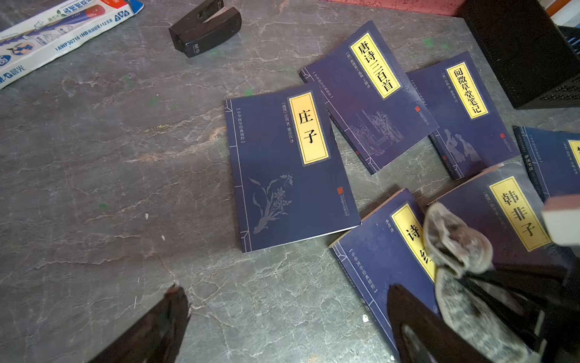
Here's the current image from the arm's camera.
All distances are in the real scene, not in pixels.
Query: Quick check: how far is pixel (x=343, y=170) from pixel (x=102, y=251)?
Result: 10 inches
Query: Depth estimate for pixel (x=310, y=303), please.
Result: 9 inches
Query: Would you say pixel (x=470, y=77) or pixel (x=343, y=170) is farther from the camera?
Result: pixel (x=470, y=77)
Query: Along the viewing direction, how far away is pixel (x=102, y=251)?
Result: 8 inches
Query: Taking 4.9 inches as the threshold, is pixel (x=240, y=110) beyond it from the camera? True or false?
Result: true
Query: Tell me the distance from the viewpoint to pixel (x=56, y=220).
Result: 8 inches
